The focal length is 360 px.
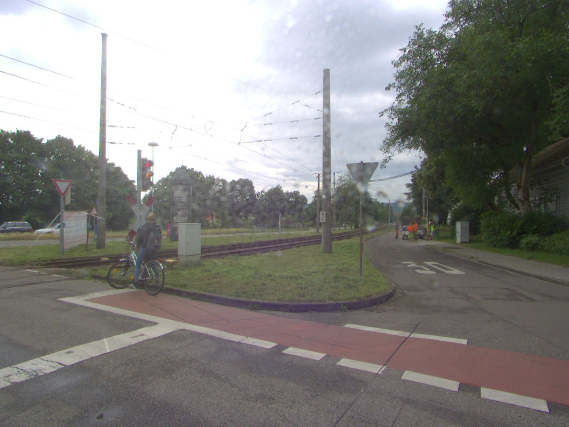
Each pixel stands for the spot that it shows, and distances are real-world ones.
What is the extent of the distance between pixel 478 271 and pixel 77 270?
13299 mm

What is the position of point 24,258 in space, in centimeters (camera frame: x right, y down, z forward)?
(-1025, 169, 1373)

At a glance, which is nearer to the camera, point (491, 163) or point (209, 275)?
point (209, 275)

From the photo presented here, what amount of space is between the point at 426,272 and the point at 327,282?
5.36 meters

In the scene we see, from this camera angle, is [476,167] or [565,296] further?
[476,167]

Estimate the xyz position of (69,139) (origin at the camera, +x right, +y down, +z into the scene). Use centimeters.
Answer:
(-3304, -1092, 5423)

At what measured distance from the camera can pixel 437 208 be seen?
56.9 m

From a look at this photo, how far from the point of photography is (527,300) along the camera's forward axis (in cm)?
796

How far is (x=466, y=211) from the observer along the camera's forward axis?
31.6 metres

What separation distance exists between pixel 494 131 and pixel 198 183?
2341 inches

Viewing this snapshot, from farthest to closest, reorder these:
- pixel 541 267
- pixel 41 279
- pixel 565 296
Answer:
pixel 541 267, pixel 41 279, pixel 565 296

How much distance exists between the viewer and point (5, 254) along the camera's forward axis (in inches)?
572

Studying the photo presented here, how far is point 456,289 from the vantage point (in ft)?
30.3

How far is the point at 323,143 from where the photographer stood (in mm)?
18202

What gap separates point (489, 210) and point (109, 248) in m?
26.5

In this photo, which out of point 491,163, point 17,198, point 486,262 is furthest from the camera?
point 17,198

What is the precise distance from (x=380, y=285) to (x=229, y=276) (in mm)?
3680

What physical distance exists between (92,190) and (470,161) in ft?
166

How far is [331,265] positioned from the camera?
12236 millimetres

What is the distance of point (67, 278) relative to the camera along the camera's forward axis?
9627 mm

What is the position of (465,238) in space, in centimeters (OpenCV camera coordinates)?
(1313, 175, 2700)

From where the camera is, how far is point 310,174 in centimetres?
3211

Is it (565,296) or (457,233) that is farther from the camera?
(457,233)
